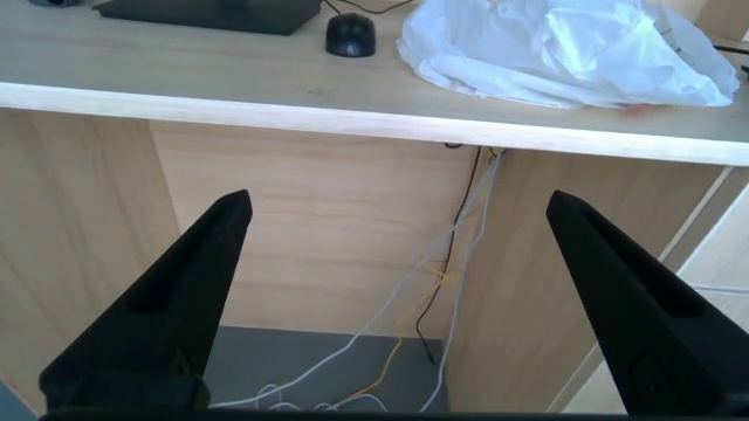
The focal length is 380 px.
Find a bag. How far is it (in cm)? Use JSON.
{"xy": [562, 47], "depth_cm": 23.8}
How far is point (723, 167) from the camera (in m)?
0.305
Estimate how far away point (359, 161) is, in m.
0.809
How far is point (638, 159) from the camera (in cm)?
39.7
